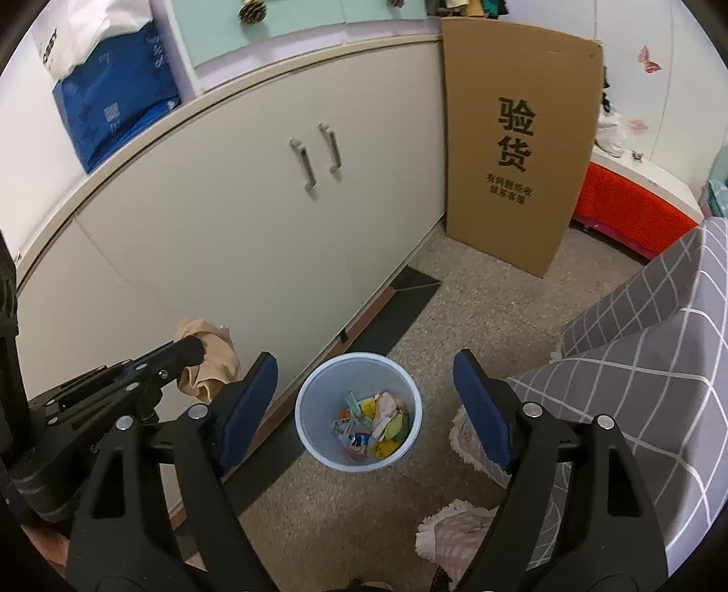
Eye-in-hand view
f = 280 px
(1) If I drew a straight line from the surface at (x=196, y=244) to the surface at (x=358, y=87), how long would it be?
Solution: Roughly 42.2 cm
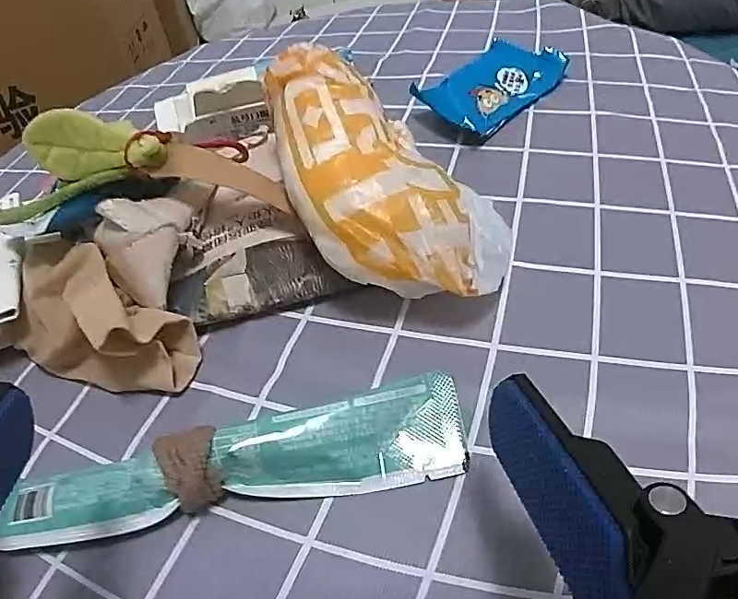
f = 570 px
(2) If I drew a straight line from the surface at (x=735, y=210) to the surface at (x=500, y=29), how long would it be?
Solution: Roughly 23.0 cm
